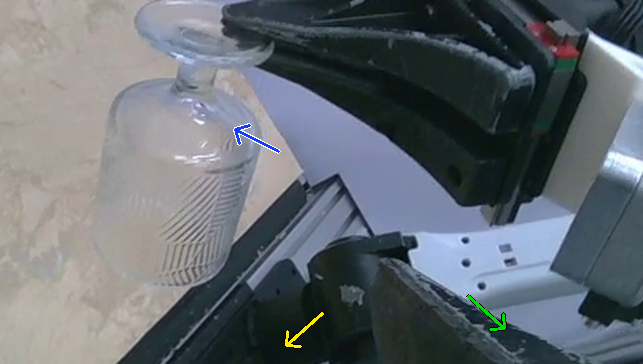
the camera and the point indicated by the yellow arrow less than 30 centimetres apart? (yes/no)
no

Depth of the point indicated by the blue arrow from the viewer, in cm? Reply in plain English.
Its depth is about 27.7 centimetres.

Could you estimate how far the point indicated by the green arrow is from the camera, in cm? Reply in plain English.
That's 11.2 centimetres.

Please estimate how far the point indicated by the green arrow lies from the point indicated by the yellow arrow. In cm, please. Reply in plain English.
That's roughly 43.5 centimetres.

